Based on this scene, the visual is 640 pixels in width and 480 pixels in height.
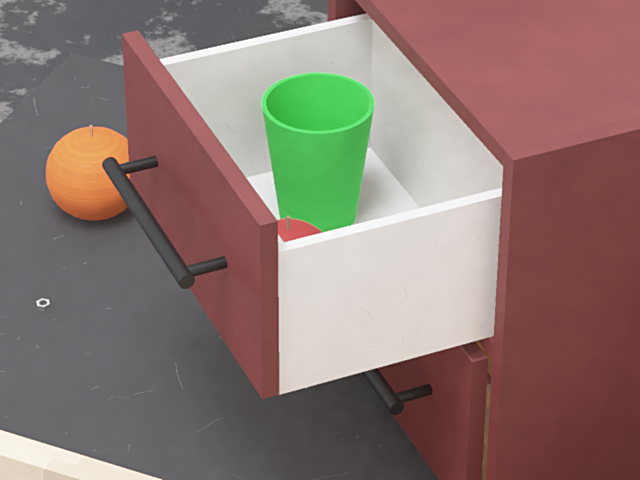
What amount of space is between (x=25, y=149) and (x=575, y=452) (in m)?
0.64

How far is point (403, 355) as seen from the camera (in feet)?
5.20

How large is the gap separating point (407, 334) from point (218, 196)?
15.4cm

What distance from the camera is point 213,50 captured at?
168.5 cm

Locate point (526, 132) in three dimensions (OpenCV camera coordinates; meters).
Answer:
(0.129, -0.067, 1.528)

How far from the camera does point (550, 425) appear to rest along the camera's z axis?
5.402 feet

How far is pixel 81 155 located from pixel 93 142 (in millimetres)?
16

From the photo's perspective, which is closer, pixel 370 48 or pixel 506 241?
pixel 506 241

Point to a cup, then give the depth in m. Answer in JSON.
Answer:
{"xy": [318, 146], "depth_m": 1.637}

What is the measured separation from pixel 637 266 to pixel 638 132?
0.11 meters

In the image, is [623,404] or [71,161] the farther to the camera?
[71,161]

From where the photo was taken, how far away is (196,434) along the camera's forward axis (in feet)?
5.84

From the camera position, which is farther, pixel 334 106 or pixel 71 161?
pixel 71 161

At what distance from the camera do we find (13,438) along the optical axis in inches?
58.84

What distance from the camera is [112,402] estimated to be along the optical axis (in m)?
1.81

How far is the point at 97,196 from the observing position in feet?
6.43

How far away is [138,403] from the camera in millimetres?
1810

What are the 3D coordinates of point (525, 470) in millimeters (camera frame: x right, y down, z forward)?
(140, 157, 1661)
